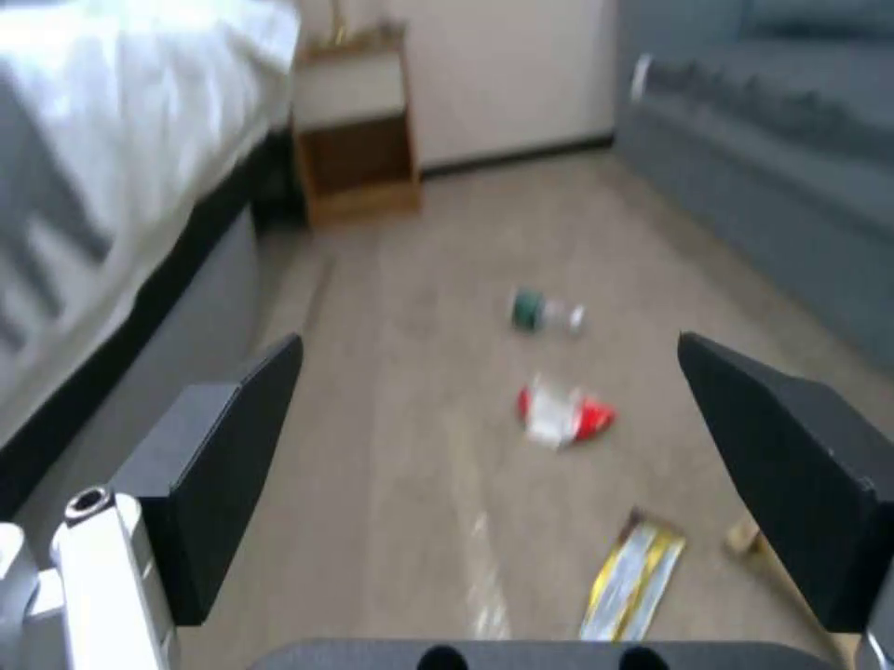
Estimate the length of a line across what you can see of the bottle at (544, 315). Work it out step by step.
Real size ~ 14.9 cm
Opposite edges: (513, 306), (582, 326)
Size in the image = sqrt((582 - 513)**2 + (326 - 306)**2) = 72 px
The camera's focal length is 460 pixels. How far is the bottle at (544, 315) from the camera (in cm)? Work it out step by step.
Distance = focal length * real size / size in the image = 460 * 14.9 / 72 = 95.2 cm
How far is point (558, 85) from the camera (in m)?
1.816
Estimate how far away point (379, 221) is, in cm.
161.7
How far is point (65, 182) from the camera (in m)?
0.532
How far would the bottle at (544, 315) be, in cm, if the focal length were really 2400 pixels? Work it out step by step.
Distance = focal length * real size / size in the image = 2400 * 14.9 / 72 = 496.7 cm
